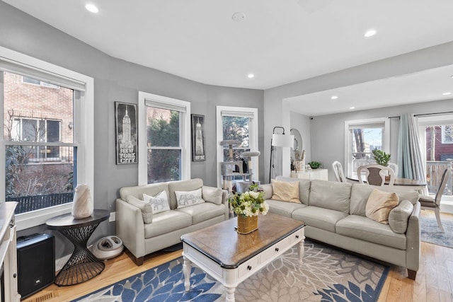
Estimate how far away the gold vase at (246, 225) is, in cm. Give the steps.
Edges: (237, 224), (258, 224)
Actual size ~ 20.5 cm
Apparent size = 258 - 237 = 21 px
Focal length ~ 210 px
Depth = focal length * actual size / apparent size = 210 * 20.5 / 21 = 205.0 cm
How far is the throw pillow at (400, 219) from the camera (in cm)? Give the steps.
Edges: (405, 199), (395, 232)
Actual size ~ 36.5 cm
Apparent size = sqrt((405 - 395)**2 + (232 - 199)**2) = 34 px
Depth = focal length * actual size / apparent size = 210 * 36.5 / 34 = 225.4 cm
